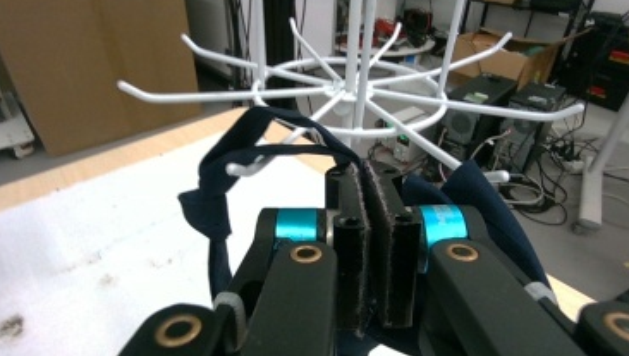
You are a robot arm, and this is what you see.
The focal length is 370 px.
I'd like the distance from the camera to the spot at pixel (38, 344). 29.4 cm
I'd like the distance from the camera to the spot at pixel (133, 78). 189.0 cm
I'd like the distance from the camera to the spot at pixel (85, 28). 165.7 cm
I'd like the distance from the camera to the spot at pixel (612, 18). 210.5 cm
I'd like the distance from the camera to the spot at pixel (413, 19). 317.6 cm
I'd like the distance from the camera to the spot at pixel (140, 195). 45.3 cm
